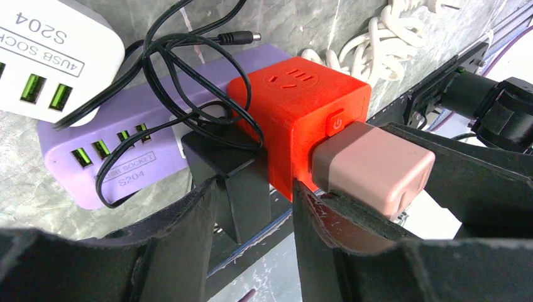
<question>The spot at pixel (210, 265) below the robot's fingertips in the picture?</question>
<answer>yes</answer>
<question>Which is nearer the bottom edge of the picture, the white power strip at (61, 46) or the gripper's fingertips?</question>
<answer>the gripper's fingertips</answer>
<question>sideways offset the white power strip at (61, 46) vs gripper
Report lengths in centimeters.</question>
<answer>7 cm to the left</answer>
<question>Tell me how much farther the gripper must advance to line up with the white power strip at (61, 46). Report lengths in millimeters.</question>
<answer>18 mm</answer>
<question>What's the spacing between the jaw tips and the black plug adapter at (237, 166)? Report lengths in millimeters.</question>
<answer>19 mm</answer>
